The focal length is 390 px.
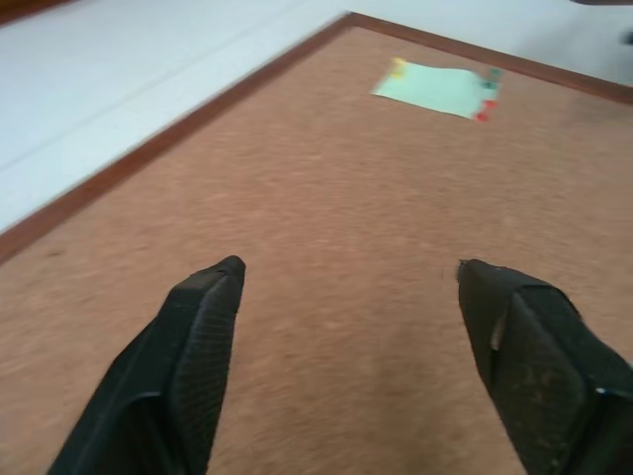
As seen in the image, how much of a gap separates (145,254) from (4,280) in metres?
0.068

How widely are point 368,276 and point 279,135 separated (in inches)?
4.59

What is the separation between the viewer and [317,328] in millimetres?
162

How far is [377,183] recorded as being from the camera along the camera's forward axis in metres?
0.214

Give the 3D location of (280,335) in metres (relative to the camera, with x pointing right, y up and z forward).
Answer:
(-0.015, -0.039, 0.161)

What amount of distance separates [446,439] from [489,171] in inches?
5.72

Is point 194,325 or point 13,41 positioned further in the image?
point 13,41

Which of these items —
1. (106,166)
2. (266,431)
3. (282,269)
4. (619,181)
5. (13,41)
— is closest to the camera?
(266,431)

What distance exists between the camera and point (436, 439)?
0.134m

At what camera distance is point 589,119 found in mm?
243

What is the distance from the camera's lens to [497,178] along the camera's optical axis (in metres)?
0.213

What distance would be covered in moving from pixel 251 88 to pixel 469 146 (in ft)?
0.509

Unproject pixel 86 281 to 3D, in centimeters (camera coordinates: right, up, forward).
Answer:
(-10.9, -1.9, 18.2)

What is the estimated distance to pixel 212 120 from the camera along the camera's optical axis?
25.8 cm

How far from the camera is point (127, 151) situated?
0.836 feet

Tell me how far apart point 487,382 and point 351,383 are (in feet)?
0.232

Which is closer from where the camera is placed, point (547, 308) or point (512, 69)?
point (547, 308)

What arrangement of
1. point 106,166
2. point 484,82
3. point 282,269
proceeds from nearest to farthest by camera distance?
point 282,269, point 106,166, point 484,82

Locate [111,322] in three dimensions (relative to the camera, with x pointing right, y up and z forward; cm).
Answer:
(-9.0, -3.6, 16.8)

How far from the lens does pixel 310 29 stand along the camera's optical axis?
0.352 meters

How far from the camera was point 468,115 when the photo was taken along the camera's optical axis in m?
0.250

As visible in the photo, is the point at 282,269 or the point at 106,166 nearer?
the point at 282,269

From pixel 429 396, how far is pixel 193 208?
14.7 centimetres
